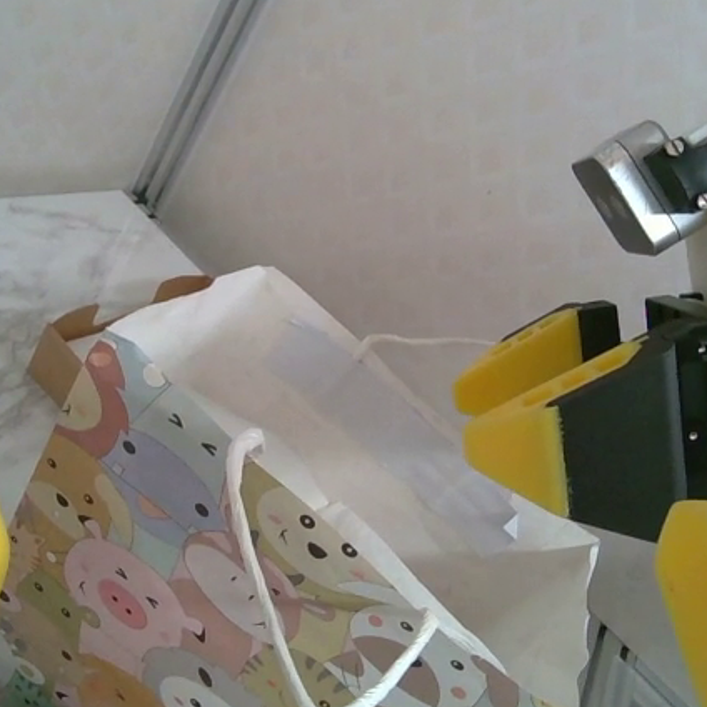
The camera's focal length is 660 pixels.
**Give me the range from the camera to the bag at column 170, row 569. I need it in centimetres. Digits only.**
25.7

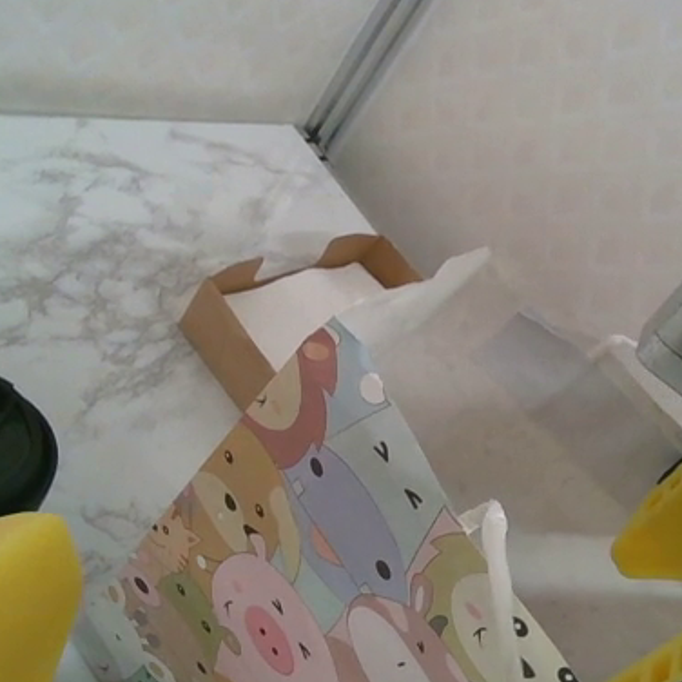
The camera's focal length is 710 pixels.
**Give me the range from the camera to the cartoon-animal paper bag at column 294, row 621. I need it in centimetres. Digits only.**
24.1

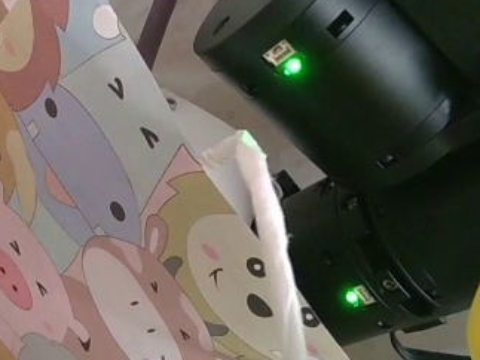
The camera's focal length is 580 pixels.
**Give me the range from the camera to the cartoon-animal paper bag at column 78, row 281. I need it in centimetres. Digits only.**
19.1

